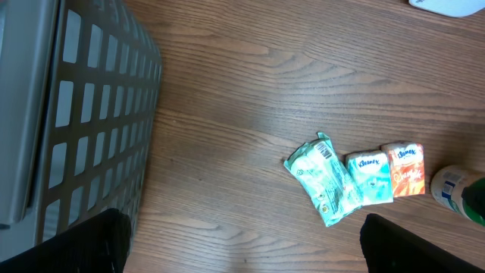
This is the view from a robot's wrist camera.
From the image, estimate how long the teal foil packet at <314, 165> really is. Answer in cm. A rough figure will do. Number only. 12
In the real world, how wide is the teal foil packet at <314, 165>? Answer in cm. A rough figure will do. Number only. 6
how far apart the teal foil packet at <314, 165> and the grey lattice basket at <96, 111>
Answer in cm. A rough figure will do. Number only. 28
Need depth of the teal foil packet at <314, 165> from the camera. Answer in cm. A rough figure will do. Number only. 36
